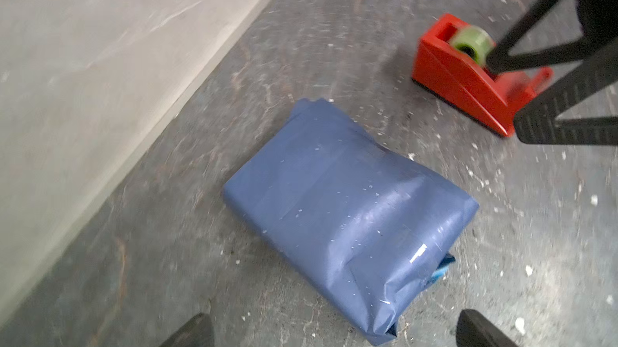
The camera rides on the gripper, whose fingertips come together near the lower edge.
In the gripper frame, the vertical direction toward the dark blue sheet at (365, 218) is down.
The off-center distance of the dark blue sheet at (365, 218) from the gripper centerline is 3 centimetres right.
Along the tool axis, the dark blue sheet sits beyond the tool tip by 13 centimetres.
